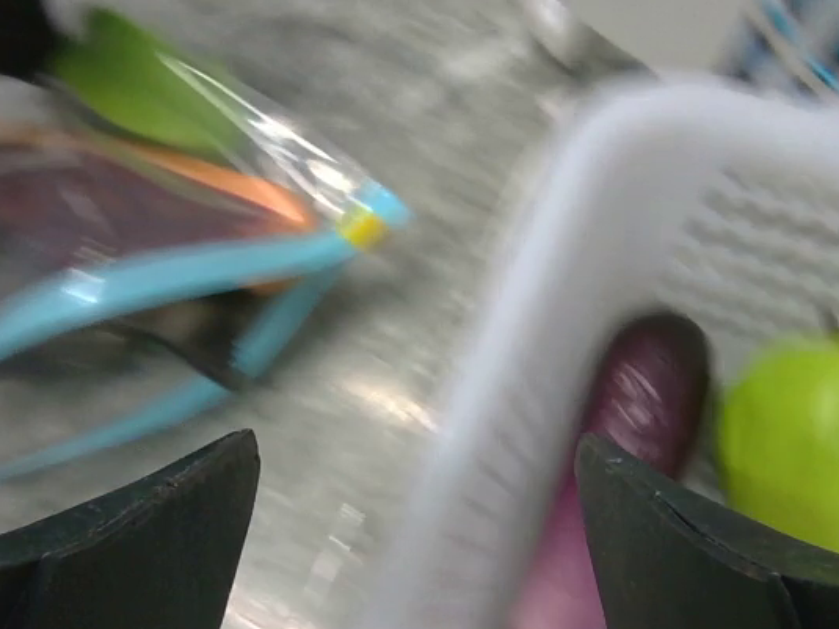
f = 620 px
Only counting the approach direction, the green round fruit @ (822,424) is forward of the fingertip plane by 2.3 centimeters.
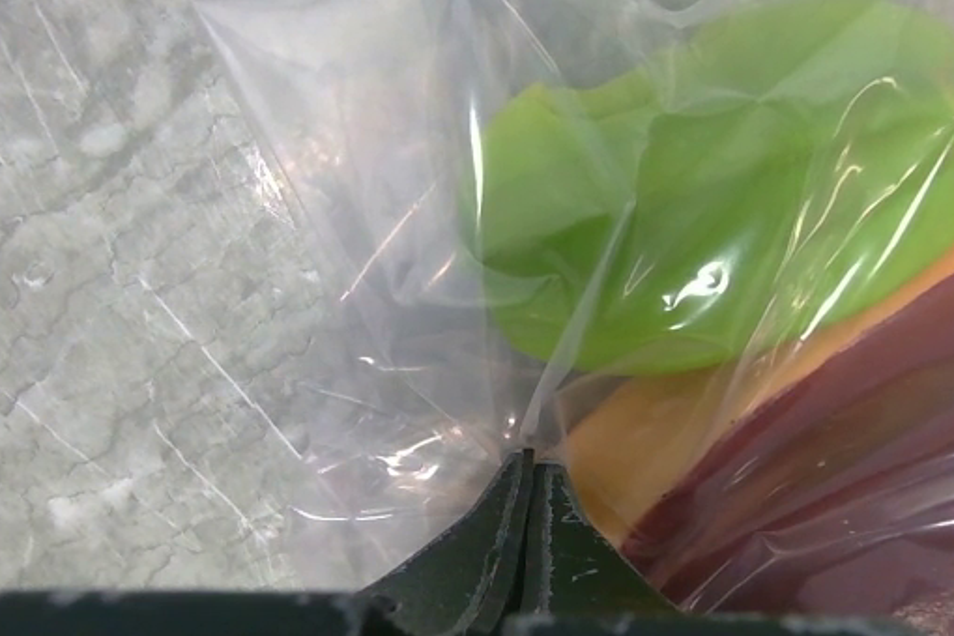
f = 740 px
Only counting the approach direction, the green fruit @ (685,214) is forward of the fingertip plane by 4.3 centimeters.
